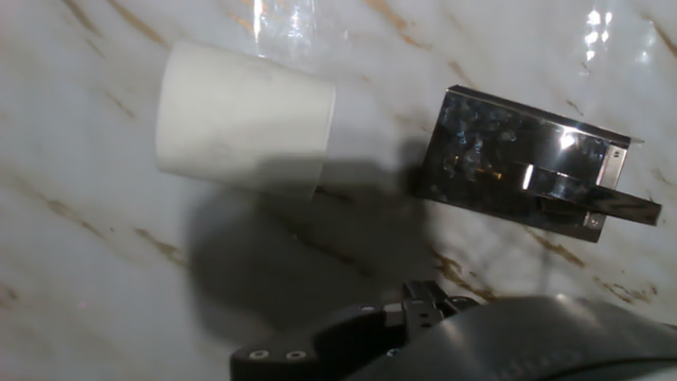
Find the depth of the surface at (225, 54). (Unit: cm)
Roughly 31.7 cm.
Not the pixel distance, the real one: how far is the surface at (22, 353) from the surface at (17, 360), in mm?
Roughly 8 mm.
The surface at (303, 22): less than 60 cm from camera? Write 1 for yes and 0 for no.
1
